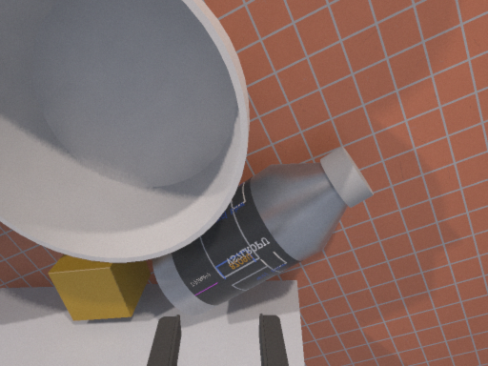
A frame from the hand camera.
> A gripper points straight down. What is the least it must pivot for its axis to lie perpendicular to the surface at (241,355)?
90 deg
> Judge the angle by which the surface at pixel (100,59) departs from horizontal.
0 deg
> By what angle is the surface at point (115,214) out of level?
82 deg
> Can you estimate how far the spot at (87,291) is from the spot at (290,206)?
13.9 centimeters
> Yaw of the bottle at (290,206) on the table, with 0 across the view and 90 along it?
38 deg
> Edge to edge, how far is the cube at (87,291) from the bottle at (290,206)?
2.5 centimeters
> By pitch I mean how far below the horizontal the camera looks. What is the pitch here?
63 deg
